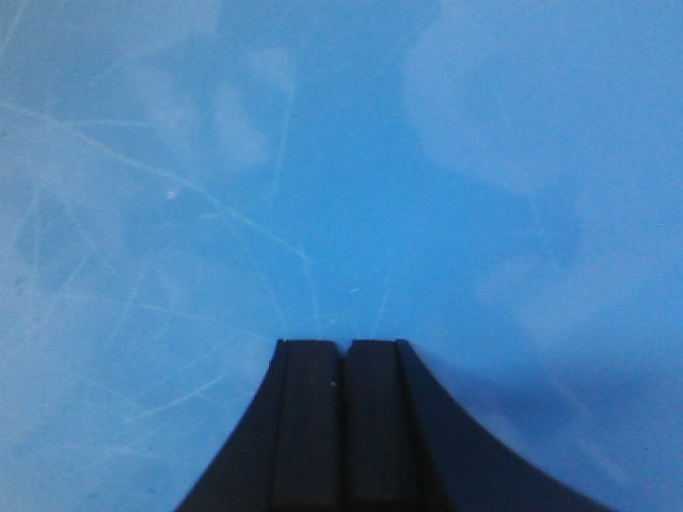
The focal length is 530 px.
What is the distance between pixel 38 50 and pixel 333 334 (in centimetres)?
8.2

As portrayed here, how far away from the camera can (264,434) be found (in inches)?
3.17

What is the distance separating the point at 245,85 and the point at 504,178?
0.179 feet

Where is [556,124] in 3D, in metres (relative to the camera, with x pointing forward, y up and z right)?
(0.103, 0.022, 0.042)

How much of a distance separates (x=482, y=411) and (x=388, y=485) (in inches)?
1.88

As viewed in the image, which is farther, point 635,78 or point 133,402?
point 133,402

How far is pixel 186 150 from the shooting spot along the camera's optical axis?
10.8cm

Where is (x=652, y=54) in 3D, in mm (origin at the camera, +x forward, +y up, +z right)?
(100, 34, 59)

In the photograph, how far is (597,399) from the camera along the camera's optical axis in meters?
0.12

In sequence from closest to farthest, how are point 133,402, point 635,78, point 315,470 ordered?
point 315,470, point 635,78, point 133,402

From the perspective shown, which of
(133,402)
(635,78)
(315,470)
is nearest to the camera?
(315,470)

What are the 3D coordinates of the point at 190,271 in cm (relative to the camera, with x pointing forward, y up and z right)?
(11.4, -0.7, -3.2)

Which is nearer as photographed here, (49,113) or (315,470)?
(315,470)

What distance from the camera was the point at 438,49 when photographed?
0.331 feet

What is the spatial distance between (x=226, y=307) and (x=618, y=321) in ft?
0.27

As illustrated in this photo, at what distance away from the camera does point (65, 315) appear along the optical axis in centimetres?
11.7

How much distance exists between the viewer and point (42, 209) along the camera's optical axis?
111 millimetres

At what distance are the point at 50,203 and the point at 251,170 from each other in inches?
1.69

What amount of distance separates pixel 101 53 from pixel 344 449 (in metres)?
0.09

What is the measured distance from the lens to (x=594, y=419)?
0.12m

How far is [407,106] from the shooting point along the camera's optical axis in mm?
103

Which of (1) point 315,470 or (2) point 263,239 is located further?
(2) point 263,239

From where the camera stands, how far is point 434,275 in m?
0.11
